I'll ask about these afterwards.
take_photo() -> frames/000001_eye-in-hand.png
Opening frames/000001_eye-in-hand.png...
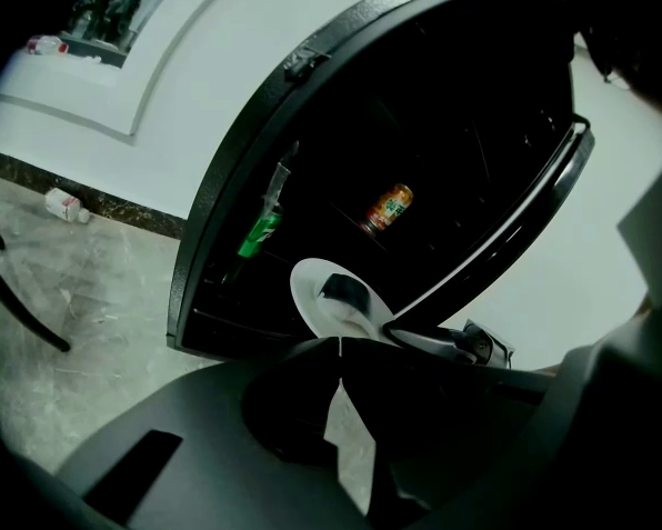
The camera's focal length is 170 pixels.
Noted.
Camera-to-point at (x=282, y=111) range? around 8.7 centimeters
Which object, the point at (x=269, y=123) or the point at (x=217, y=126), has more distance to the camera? the point at (x=217, y=126)
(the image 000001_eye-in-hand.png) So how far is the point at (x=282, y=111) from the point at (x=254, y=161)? around 4.1 centimeters
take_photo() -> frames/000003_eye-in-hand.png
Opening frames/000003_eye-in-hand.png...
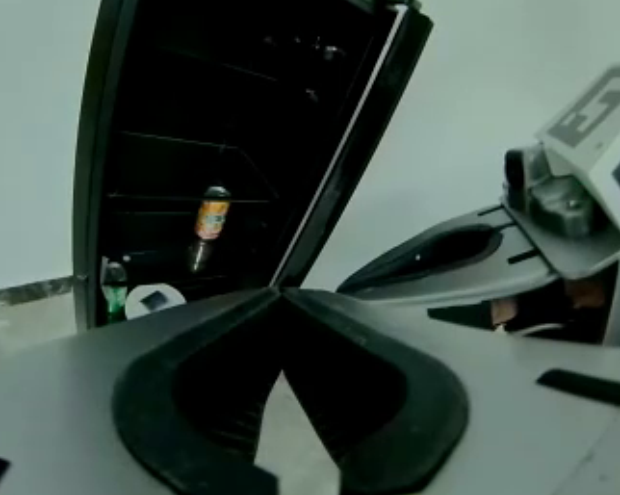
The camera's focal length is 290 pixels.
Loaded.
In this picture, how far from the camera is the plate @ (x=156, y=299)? around 67.7 centimeters
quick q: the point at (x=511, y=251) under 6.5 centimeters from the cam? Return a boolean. false
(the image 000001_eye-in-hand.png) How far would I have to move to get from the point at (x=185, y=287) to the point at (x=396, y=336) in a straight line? around 25.5 centimeters
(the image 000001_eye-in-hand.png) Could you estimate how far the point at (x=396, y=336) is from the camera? around 16.8 centimeters
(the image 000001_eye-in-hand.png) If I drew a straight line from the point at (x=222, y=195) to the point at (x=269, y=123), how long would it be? around 6.6 centimeters
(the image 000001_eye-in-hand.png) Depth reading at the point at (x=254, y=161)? around 10.7 centimeters
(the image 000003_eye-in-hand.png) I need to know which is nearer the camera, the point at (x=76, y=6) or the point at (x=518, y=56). the point at (x=76, y=6)
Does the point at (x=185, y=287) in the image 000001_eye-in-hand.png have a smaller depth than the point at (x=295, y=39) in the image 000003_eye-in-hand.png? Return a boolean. true
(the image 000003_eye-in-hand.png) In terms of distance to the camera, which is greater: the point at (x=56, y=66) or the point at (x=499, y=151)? the point at (x=499, y=151)
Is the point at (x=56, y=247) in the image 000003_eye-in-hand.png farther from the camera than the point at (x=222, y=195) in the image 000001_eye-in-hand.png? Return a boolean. true
